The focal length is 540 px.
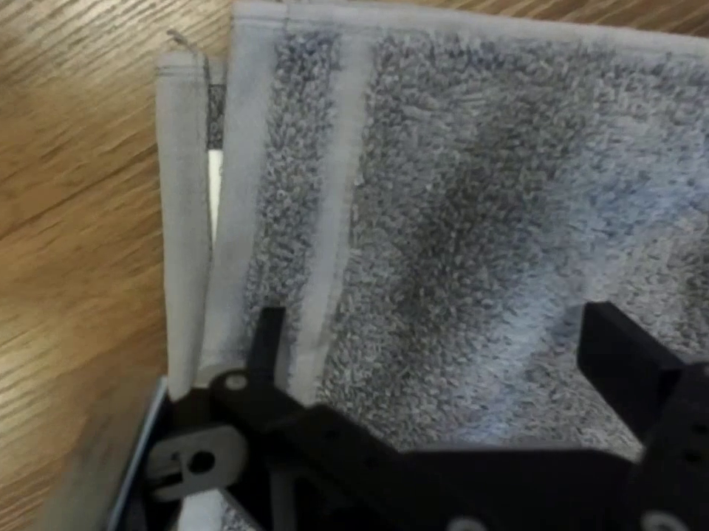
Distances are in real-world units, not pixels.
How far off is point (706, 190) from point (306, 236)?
4.56 inches

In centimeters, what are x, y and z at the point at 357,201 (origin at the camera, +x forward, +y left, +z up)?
(15.5, -0.1, 1.8)

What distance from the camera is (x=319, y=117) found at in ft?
0.490

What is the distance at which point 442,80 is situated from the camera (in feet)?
0.485

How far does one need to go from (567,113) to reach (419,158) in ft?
0.137

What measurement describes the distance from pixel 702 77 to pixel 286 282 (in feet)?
0.417

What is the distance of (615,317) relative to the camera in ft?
0.464

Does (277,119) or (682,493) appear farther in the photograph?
(277,119)

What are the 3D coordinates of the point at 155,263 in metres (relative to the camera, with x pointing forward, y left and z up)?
(0.172, 0.064, 0.001)

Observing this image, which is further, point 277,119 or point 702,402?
point 277,119

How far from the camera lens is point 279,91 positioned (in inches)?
5.84

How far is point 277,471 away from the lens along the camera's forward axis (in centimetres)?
9.4

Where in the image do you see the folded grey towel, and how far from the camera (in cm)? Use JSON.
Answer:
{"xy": [500, 199], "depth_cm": 15.5}

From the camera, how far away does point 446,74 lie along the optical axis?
14.8 cm

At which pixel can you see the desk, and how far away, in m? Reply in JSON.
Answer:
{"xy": [28, 214], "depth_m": 0.165}

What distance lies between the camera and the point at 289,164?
152 millimetres

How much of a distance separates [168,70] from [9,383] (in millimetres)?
116

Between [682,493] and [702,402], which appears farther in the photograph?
[702,402]

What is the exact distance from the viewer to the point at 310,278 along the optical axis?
15.9 centimetres
